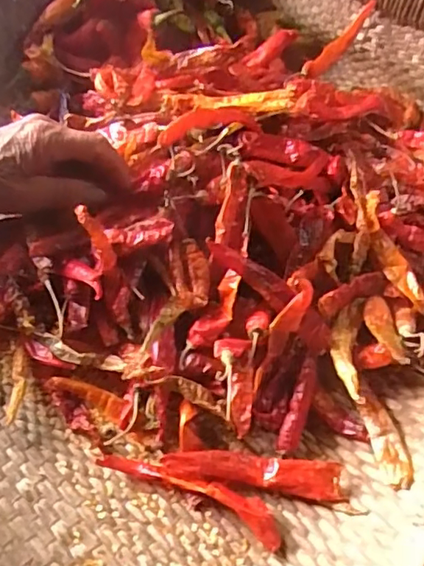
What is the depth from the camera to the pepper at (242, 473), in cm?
34.4
